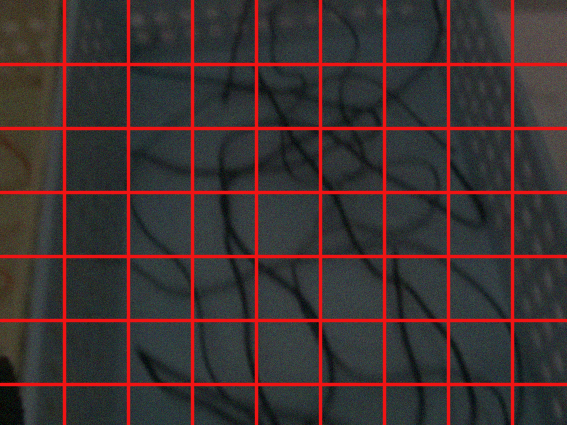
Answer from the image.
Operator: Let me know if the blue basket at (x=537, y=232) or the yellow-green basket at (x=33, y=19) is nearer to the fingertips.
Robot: the blue basket
